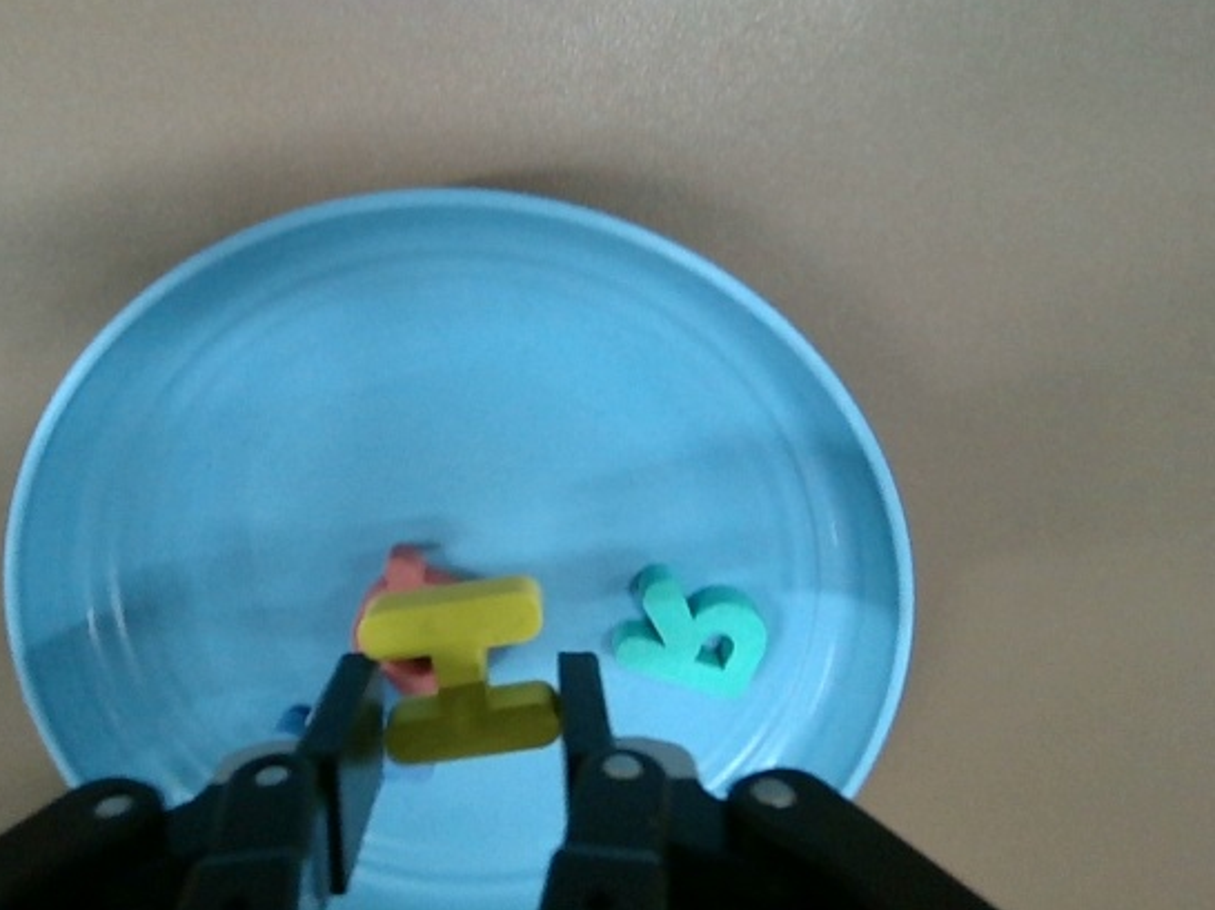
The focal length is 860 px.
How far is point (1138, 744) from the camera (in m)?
0.223
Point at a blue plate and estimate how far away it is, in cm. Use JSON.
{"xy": [504, 379], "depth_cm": 19.0}
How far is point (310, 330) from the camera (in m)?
0.183
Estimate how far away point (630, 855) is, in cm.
9.2
